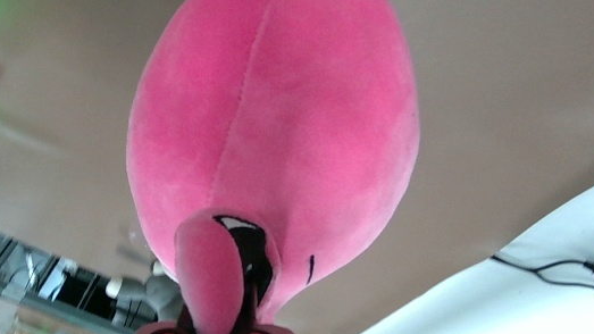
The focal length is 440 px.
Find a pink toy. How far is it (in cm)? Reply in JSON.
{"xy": [273, 134], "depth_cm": 16.8}
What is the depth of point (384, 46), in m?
0.189
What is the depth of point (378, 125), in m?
0.182
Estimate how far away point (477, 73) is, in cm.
54.8
